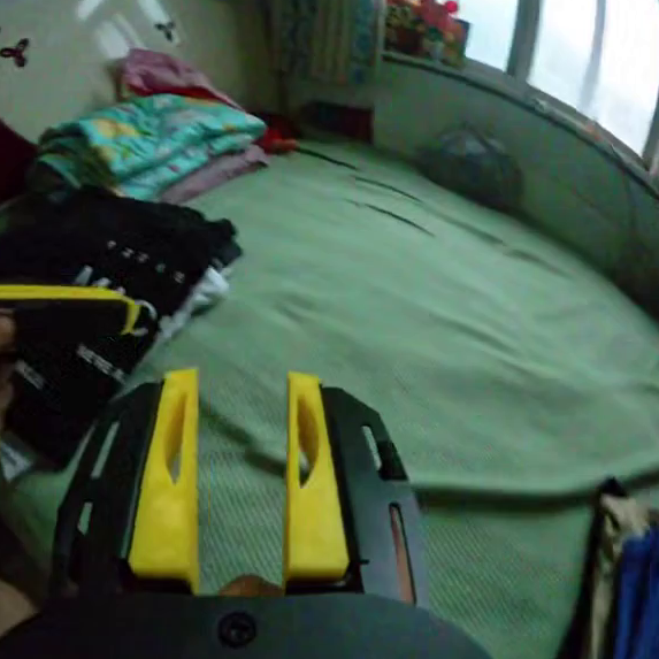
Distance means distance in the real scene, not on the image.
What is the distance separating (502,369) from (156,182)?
70.1cm

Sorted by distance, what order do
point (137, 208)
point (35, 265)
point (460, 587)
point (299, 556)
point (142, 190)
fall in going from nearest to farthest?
1. point (299, 556)
2. point (460, 587)
3. point (35, 265)
4. point (137, 208)
5. point (142, 190)

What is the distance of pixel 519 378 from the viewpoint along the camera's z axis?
0.444 metres

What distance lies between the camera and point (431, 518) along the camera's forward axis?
0.905 feet

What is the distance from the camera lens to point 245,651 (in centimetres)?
3.2

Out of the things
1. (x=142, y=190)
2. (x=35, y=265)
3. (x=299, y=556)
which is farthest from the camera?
(x=142, y=190)

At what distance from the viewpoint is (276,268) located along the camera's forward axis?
19.75 inches

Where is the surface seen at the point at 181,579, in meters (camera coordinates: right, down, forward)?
(-0.028, 0.050, 0.047)

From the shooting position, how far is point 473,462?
1.073 ft

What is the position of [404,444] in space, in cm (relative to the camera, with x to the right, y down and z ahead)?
(8.3, 11.6, 32.6)

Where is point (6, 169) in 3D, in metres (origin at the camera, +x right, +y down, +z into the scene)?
(-0.731, -0.449, 0.477)

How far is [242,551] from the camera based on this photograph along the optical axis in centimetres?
22.1

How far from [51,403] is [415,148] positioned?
4.866ft

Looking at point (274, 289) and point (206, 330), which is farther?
point (274, 289)

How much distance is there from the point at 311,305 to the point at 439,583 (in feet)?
1.190

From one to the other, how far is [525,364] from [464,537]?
0.303 m

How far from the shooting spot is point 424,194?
0.975 metres

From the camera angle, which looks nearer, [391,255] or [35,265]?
[35,265]

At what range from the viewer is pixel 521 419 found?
0.392m

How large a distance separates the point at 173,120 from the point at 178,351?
630 mm

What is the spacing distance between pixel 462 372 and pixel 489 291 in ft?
0.873

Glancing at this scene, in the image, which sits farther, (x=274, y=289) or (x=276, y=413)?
(x=274, y=289)

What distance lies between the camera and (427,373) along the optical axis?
40.9cm
